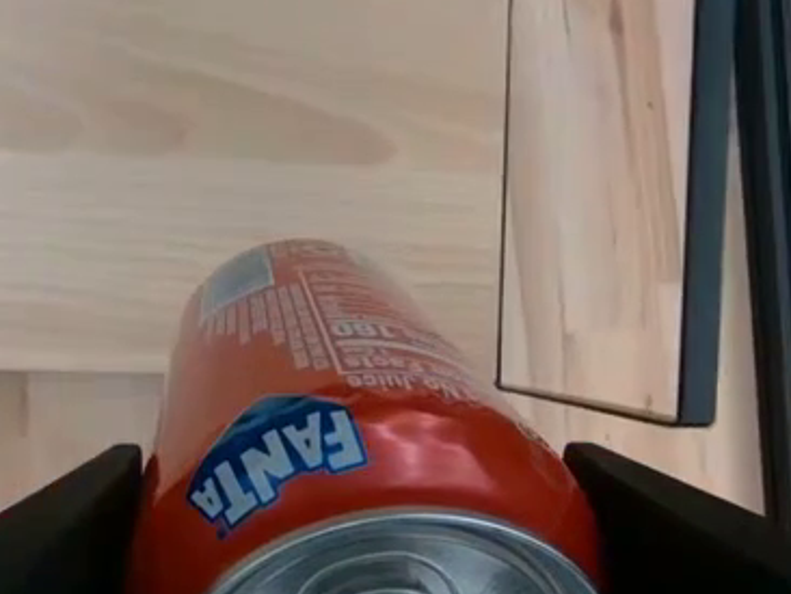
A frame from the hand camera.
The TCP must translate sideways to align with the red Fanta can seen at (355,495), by 5 mm left.
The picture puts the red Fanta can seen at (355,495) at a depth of 71 mm.
